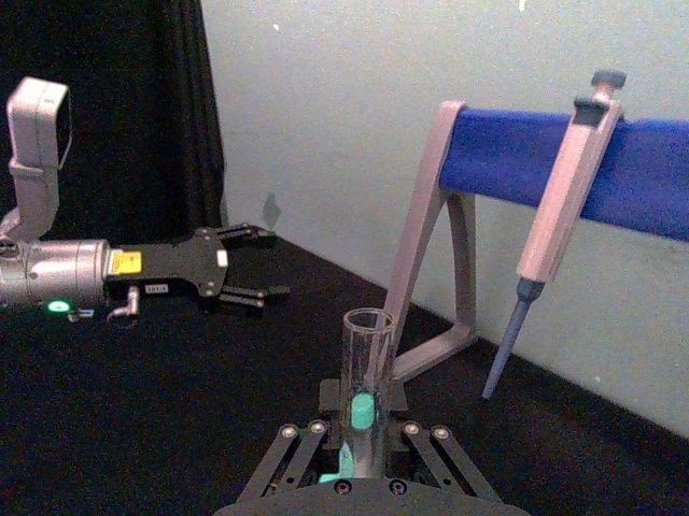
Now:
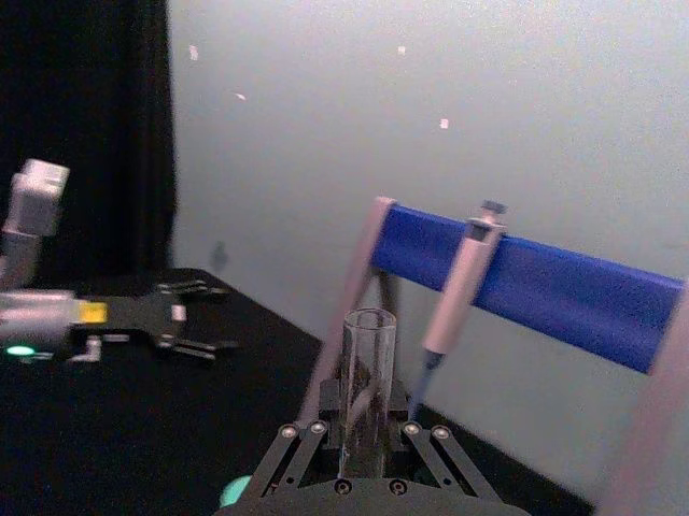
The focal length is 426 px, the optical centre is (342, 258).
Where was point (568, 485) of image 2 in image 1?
out of view
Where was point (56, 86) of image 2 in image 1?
[89, 45]
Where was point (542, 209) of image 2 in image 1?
[665, 91]
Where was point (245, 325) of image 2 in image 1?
[302, 276]
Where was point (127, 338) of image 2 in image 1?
[166, 288]
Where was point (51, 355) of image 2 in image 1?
[92, 311]
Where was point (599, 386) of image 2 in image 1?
out of view
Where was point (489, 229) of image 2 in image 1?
[605, 109]
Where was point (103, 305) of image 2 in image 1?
[138, 254]
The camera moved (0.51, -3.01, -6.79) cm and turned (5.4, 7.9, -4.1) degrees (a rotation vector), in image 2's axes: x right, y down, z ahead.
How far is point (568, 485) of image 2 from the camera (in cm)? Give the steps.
Match in image 1: out of view, so can't triangulate
Depth by eye ≈ 45.6 cm
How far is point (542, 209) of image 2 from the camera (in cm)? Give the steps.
Match in image 1: (665, 91)
Lens distortion: small
Without the rotation = (665, 91) rotated by (-5.4, -7.9, 4.1) degrees = (582, 167)
Parallax in y = 167 − 209 = -42 px
Pixels from centre = 167 − 258 = -91 px
Depth = (focal length × move down − pixels from centre × move ahead) / parallax = (426 × (-3.01) − (-91) × (-6.79)) / (-42) = (-1282.26 − 617.89) / (-42) = -1900.15 / (-42) = 45.2 cm
